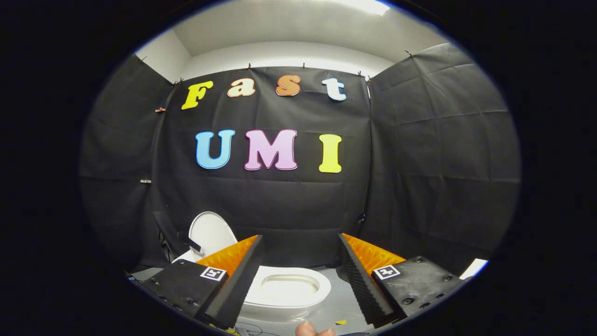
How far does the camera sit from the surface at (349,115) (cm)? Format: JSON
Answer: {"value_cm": 108.2}
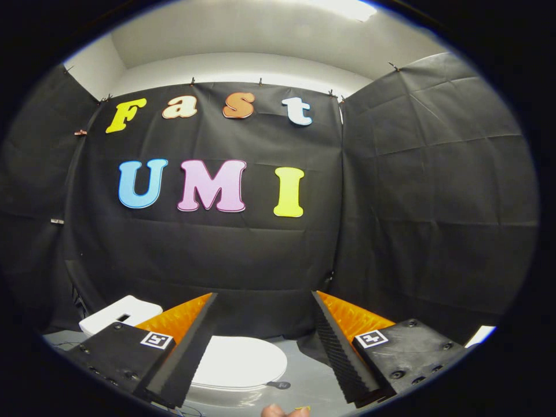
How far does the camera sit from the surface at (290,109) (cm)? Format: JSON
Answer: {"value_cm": 108.7}
